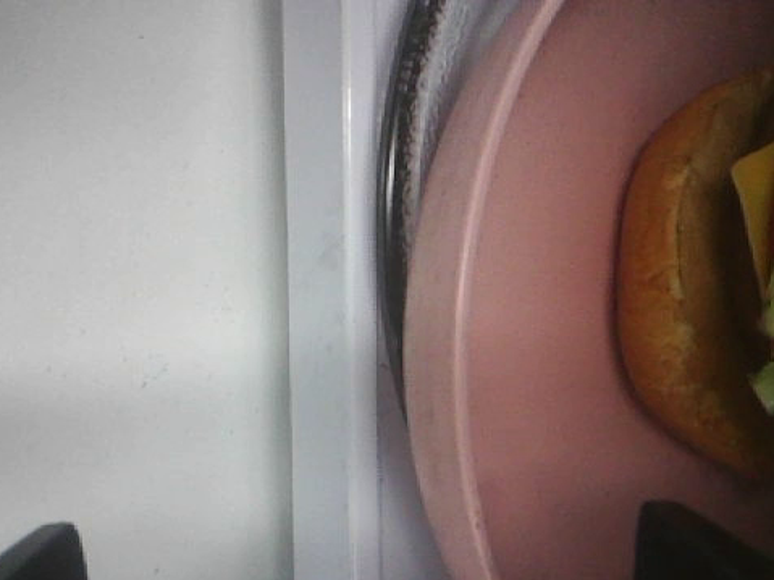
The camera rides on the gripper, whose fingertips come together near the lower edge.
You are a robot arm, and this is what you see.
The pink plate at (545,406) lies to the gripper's right.
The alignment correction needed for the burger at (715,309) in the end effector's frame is 9 cm to the right and 2 cm up.
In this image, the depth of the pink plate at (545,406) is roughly 20 cm.
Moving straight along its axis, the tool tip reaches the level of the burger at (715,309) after 8 cm.
